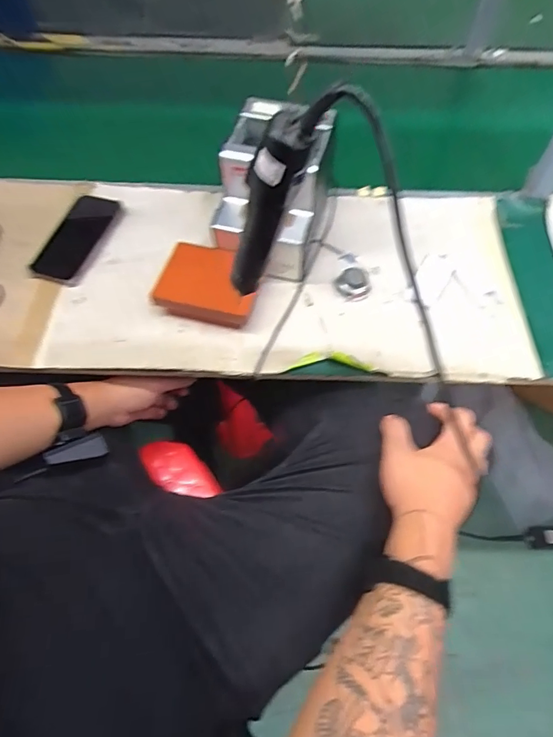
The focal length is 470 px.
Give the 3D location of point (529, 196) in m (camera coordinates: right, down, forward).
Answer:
(0.405, -0.276, 0.746)

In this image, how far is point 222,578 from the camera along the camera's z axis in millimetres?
461

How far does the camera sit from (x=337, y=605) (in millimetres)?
441

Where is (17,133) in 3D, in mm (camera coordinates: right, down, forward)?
(-550, -501, 990)

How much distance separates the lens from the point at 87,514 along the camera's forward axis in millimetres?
488

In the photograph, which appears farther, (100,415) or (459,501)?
(100,415)

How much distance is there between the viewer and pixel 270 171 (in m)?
0.332

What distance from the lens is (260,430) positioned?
4.030 ft

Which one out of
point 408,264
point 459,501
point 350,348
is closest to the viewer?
point 459,501

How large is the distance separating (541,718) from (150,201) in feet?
4.473

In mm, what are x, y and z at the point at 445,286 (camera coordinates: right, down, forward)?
(235, -114, 648)

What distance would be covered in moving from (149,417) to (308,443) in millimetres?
280

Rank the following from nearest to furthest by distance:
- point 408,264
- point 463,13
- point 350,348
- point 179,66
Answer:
point 350,348 < point 408,264 < point 179,66 < point 463,13

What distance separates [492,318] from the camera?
24.83 inches

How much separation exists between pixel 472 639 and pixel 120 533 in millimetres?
1017

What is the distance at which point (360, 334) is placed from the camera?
24.15 inches

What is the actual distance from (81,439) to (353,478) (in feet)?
1.085

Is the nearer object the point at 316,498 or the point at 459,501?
the point at 459,501

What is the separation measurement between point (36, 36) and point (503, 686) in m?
1.909

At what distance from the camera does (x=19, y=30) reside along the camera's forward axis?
1.162 m

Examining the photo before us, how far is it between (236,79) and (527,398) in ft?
3.721

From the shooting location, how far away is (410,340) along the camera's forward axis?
2.001 ft
